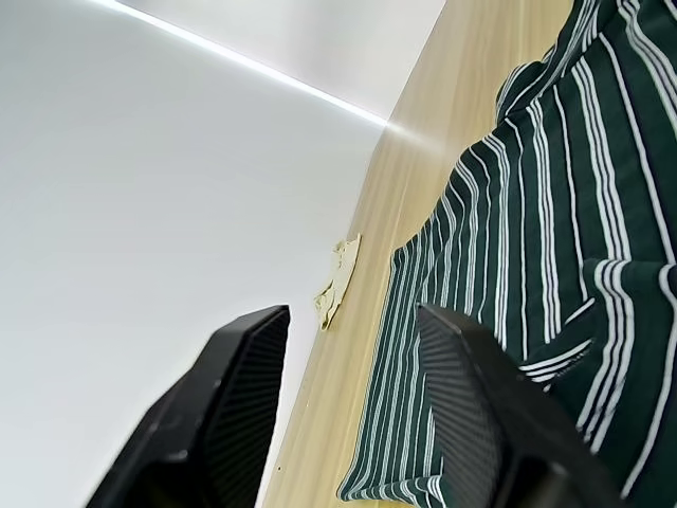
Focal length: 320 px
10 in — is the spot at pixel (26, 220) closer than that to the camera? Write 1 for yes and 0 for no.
0
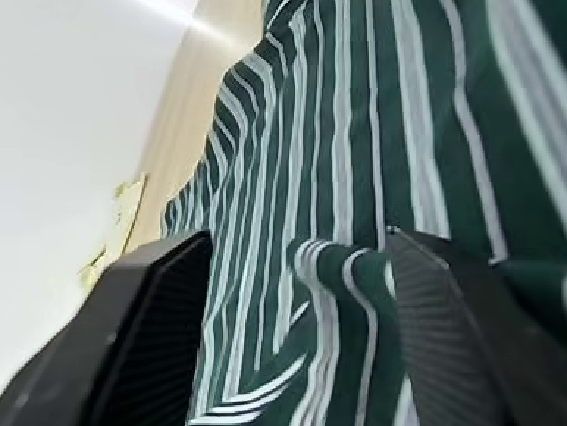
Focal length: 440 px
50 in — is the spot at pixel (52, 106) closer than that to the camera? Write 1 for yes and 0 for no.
1
